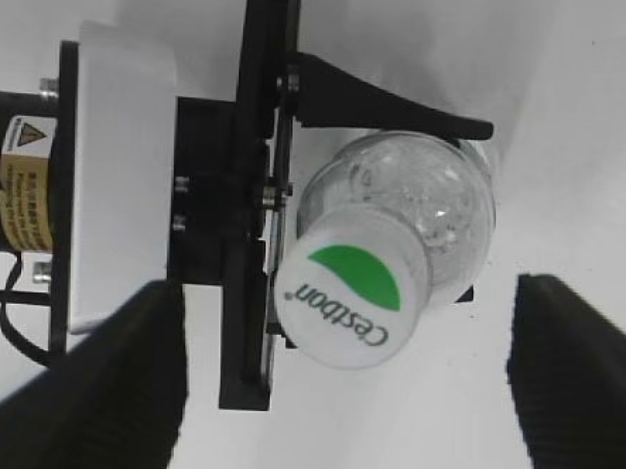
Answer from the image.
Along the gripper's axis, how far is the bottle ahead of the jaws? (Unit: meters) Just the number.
0.03

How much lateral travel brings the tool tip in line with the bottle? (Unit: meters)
right by 0.01

